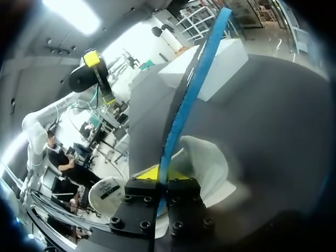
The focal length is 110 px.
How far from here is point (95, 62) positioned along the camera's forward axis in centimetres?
13.4

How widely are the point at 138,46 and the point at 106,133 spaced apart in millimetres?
3822

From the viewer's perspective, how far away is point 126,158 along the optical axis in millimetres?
1989

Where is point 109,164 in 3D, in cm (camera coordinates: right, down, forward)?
(-138.3, 93.8, 243.7)

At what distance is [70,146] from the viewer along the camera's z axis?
340.7 cm

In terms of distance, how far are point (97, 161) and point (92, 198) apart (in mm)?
4081

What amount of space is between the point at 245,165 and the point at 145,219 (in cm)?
18.2

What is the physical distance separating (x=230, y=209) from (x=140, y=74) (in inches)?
119.67

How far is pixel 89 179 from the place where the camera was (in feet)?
5.11

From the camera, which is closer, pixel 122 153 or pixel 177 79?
pixel 177 79

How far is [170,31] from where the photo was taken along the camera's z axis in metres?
3.43

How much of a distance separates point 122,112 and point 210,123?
330.2 centimetres

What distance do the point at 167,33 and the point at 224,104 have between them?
16.871 ft

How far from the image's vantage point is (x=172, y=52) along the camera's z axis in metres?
4.14

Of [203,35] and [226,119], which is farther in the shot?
[203,35]

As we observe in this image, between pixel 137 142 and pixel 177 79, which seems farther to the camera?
pixel 137 142

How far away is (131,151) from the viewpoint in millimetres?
447

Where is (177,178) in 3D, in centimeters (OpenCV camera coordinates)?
(1.1, 4.4, 8.6)

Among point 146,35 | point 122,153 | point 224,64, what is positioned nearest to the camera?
point 224,64

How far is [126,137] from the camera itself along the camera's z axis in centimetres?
191.5

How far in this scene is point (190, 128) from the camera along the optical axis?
29.9cm

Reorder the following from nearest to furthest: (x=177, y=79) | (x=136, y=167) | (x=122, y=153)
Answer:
(x=136, y=167) → (x=177, y=79) → (x=122, y=153)

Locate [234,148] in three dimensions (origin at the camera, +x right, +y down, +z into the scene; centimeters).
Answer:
(13.5, 4.1, 18.2)
